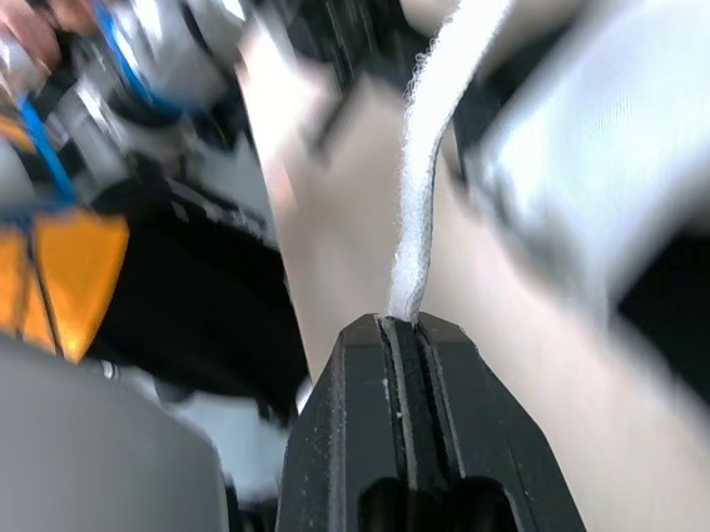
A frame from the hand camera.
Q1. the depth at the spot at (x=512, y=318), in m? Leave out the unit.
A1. 0.229

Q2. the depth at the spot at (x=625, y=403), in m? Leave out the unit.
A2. 0.177

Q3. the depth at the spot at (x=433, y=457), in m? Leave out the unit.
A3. 0.060

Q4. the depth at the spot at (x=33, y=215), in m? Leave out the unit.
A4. 0.313

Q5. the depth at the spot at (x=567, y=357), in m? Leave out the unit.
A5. 0.201

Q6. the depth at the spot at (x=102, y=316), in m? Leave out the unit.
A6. 0.707

